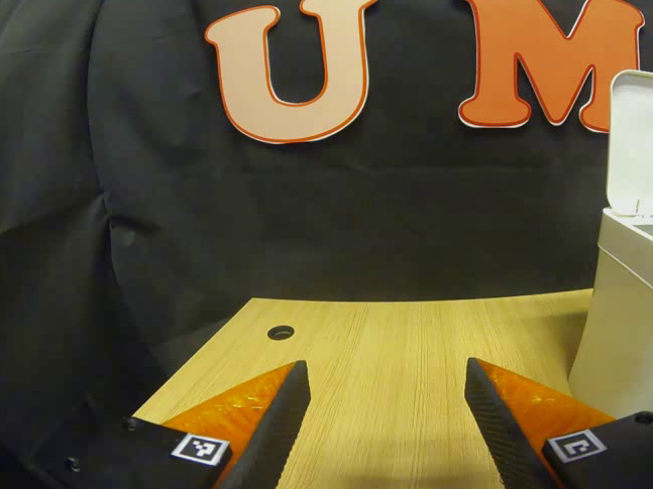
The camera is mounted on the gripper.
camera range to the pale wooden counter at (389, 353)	51.1 centimetres
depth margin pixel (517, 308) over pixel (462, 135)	10.6 centimetres
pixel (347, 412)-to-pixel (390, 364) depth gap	9.1 centimetres
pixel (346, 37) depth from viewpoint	42.1 centimetres
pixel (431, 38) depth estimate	38.7 centimetres
